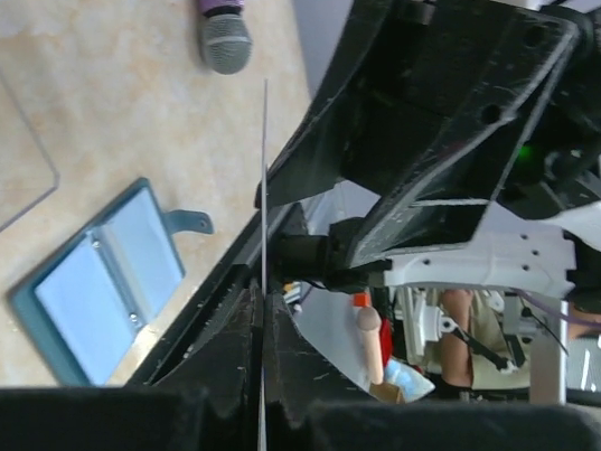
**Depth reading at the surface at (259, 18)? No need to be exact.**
618 mm.

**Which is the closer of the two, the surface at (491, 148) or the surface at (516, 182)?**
The surface at (491, 148).

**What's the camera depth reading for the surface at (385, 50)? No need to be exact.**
237 mm.

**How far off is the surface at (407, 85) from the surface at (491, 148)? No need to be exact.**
51 mm.

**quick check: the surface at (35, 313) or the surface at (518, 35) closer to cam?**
The surface at (518, 35).

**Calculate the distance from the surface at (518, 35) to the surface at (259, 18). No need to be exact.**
478 mm.

